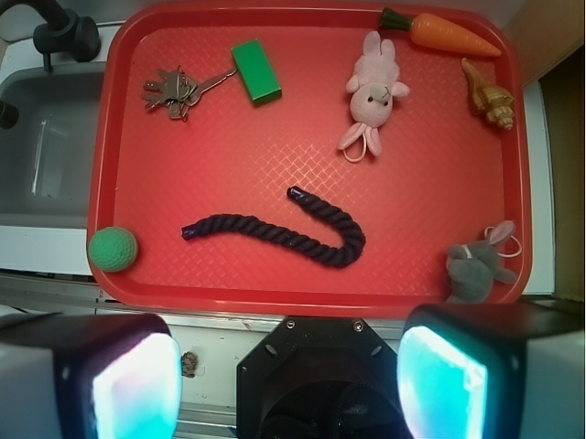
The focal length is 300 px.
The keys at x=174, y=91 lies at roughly 12 in from the camera.
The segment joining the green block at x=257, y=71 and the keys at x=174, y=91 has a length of 3 in.
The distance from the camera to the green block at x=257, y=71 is 11 in.
